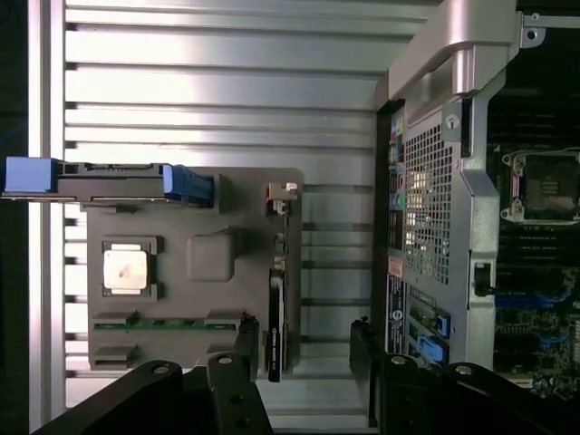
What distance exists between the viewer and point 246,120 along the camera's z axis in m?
0.37

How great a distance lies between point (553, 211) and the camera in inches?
14.19

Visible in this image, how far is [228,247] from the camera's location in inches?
8.99

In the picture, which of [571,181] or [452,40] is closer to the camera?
[452,40]

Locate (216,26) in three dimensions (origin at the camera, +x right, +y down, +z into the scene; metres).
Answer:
(-0.075, -0.201, 0.366)

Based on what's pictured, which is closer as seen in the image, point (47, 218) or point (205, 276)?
point (205, 276)

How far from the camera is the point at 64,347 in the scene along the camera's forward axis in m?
0.37

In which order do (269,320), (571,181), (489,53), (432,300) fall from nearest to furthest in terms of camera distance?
(489,53) < (432,300) < (269,320) < (571,181)

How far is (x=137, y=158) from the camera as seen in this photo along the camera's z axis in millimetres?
368

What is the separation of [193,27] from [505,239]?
0.39 meters

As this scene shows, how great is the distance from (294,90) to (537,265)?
0.31 meters

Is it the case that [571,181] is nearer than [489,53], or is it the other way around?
[489,53]

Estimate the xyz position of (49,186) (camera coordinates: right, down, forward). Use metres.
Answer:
(-0.141, -0.021, 0.208)

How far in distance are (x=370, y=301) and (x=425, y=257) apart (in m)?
0.12

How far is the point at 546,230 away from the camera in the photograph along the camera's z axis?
0.36 m

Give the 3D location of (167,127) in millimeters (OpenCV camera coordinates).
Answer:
(-126, -98, 368)

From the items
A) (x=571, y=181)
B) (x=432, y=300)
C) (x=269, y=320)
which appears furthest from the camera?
(x=571, y=181)

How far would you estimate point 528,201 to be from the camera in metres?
0.36

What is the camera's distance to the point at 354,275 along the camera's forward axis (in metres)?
0.38

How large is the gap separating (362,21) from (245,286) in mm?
302

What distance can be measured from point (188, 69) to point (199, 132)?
6.6 centimetres

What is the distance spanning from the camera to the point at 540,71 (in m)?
0.29

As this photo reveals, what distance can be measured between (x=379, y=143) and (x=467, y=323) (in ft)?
0.66
